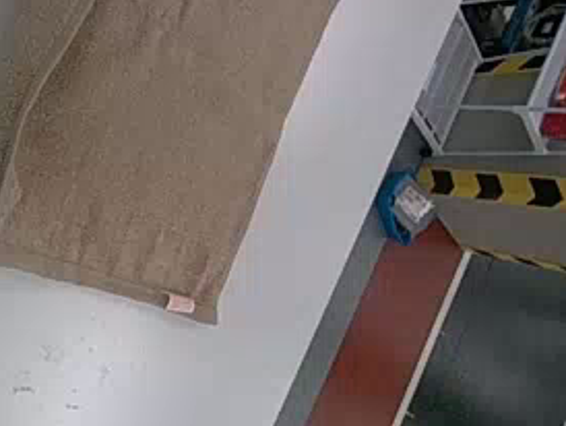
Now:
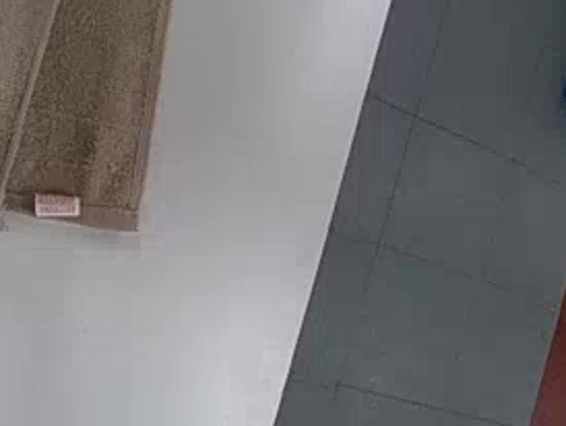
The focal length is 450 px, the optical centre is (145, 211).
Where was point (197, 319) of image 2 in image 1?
[232, 404]
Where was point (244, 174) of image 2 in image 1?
[278, 310]
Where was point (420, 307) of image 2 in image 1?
hidden
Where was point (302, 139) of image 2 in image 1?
[310, 289]
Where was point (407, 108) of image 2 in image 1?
hidden
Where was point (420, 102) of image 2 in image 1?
hidden
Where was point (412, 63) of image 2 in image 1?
hidden
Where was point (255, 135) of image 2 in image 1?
[289, 285]
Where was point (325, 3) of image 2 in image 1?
[341, 203]
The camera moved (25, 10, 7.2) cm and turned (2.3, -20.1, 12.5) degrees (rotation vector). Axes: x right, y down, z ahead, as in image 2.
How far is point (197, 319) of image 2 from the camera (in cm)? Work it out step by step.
Match in image 1: (232, 404)
Lens distortion: small
Without the rotation = (232, 404) rotated by (-2.3, 20.1, -12.5) degrees = (472, 413)
Shift in x = 472 - 197 = 275 px
Pixels from centre = 472 - 145 = 327 px
Depth = (focal length * move right - pixels from centre * move ahead) / shift = (450 * 25 - 327 * 7.2) / 275 = (11250 - 2354.4) / 275 = 8895.6 / 275 = 32.3 cm
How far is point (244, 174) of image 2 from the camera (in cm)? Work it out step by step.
Match in image 1: (278, 310)
Lens distortion: small
Without the rotation = (278, 310) rotated by (-2.3, 20.1, -12.5) degrees = (507, 294)
Shift in x = 507 - 244 = 263 px
Pixels from centre = 507 - 145 = 362 px
Depth = (focal length * move right - pixels from centre * move ahead) / shift = (450 * 25 - 362 * 7.2) / 263 = (11250 - 2606.4) / 263 = 8643.6 / 263 = 32.9 cm
